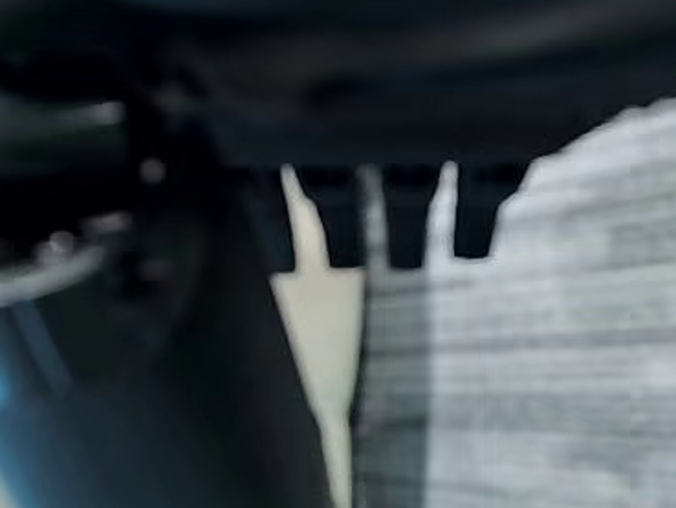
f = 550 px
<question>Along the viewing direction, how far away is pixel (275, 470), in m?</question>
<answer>0.066 m.</answer>
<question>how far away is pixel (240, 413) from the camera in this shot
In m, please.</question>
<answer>0.062 m.</answer>
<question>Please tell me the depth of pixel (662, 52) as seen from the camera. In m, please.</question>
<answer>0.049 m.</answer>
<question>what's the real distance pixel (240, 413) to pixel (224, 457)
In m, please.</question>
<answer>0.005 m.</answer>
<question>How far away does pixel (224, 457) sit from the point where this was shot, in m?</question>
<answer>0.061 m.</answer>
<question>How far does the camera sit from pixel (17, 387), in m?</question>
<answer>0.054 m.</answer>
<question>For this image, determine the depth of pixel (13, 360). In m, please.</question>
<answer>0.053 m.</answer>
